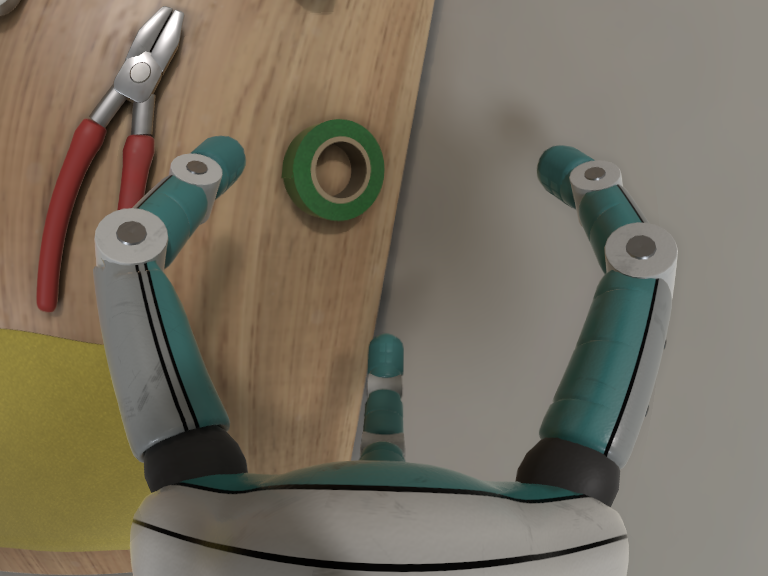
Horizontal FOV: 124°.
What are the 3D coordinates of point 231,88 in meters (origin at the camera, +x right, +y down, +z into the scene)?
(-0.086, -0.113, 0.166)

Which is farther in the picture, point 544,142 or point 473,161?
point 473,161

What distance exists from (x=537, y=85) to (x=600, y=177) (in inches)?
4.76

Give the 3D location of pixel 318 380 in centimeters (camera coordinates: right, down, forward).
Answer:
(-4.9, 7.0, 25.7)

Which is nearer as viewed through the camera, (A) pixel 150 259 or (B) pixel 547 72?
(A) pixel 150 259

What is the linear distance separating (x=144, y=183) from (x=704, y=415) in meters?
0.28

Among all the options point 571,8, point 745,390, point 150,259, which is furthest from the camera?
point 571,8

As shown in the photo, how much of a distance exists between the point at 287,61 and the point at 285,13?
0.112 feet

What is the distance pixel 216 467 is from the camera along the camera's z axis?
4.6 cm

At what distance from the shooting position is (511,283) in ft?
0.61

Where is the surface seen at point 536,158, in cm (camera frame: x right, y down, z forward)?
(8.3, -7.0, 17.1)

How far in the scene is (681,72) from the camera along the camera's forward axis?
0.10 meters

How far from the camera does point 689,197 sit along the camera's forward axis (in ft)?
0.35

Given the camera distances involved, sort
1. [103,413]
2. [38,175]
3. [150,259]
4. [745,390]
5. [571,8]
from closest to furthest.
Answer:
[150,259]
[745,390]
[38,175]
[571,8]
[103,413]

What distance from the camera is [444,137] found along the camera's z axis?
22.6 centimetres

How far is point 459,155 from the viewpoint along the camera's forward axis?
0.22 meters

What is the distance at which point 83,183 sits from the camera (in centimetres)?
13.3

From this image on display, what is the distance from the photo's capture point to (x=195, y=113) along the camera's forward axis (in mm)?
159

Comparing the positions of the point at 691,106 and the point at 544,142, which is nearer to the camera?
the point at 691,106

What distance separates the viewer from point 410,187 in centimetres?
25.4

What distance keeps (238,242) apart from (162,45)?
123 mm

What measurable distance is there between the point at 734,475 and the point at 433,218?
23.0 centimetres

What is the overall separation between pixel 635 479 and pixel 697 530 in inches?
1.78
